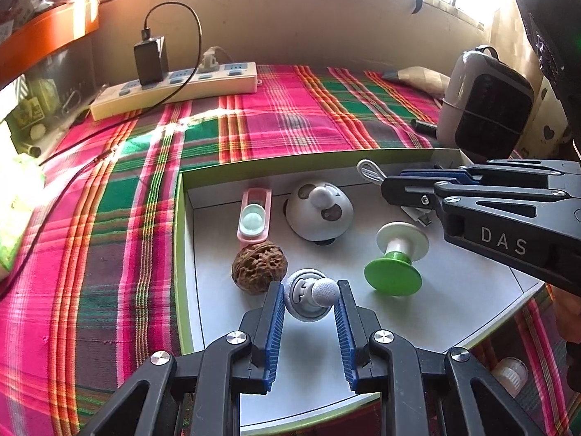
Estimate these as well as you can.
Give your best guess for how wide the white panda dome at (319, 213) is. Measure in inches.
Roughly 1.7in.
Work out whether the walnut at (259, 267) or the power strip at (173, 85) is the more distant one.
The power strip is the farther one.
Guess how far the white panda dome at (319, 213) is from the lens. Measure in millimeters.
Close to 155mm.
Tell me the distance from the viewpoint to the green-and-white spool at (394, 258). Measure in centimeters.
The camera is 13.1cm from the green-and-white spool at (394, 258).
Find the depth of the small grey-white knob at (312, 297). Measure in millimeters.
That's 103mm.
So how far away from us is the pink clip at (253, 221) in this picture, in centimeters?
Maybe 13.9cm.
